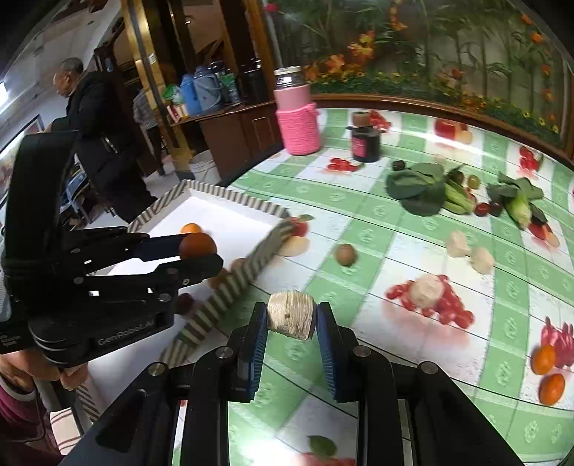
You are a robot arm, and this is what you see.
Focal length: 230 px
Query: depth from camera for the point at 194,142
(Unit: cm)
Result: 188.1cm
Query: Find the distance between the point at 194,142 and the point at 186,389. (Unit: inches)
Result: 86.3in
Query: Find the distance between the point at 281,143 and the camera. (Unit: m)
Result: 0.512m
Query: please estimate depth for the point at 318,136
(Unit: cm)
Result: 44.1cm
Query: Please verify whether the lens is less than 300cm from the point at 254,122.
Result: Yes
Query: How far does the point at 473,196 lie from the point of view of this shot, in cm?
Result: 27.4cm
